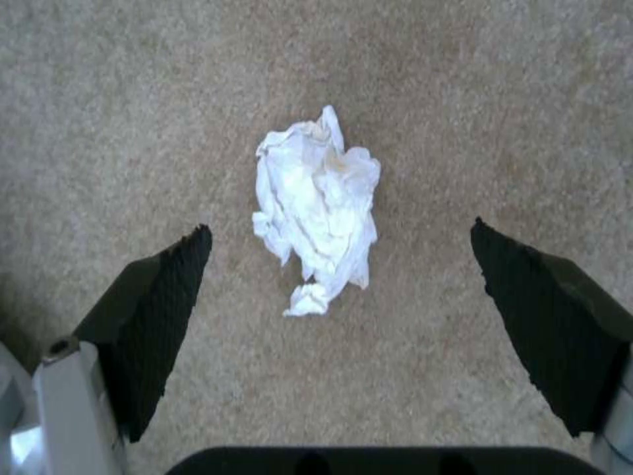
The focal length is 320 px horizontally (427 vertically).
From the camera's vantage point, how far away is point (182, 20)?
0.615 ft

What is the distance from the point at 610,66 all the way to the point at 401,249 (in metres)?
0.13

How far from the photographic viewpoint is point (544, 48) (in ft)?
0.56

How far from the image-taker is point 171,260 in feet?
0.31

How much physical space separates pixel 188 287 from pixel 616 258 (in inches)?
9.12

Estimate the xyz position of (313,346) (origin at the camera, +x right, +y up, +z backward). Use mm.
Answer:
(-3, -54, -218)

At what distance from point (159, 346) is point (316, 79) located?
0.14 m

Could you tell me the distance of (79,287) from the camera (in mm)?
230

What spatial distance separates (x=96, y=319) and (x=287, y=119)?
0.14 meters

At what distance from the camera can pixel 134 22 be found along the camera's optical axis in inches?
7.51

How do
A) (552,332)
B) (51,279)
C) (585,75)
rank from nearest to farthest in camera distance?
(552,332) < (585,75) < (51,279)

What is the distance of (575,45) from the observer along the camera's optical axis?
0.551 ft

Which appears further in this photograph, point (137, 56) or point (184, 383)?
point (184, 383)

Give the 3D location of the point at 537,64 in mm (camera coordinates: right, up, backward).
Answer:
(119, 71, -172)

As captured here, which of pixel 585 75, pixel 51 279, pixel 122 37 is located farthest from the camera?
pixel 51 279

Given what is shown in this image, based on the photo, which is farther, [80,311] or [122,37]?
[80,311]

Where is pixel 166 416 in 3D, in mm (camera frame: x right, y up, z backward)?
(-115, -102, -244)

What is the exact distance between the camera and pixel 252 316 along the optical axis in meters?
0.22

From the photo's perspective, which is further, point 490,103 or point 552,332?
point 490,103

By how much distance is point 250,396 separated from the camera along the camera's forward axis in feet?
0.76

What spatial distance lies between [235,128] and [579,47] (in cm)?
19.2

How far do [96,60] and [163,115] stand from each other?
0.05 m

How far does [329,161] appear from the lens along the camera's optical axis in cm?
16.9
